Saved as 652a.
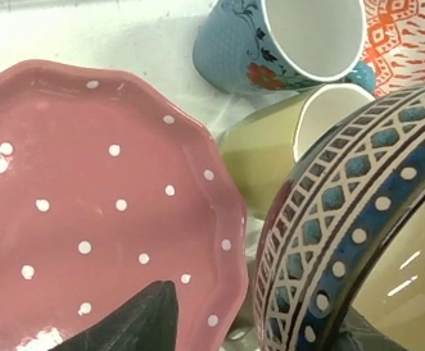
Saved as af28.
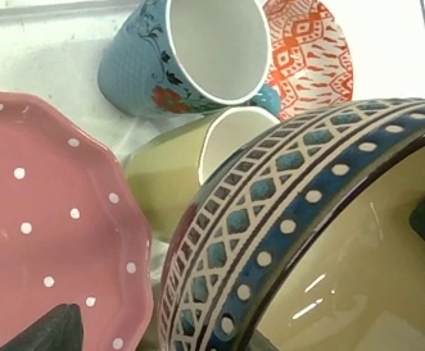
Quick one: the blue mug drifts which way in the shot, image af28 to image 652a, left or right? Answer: Right
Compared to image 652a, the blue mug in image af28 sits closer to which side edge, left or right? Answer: Left
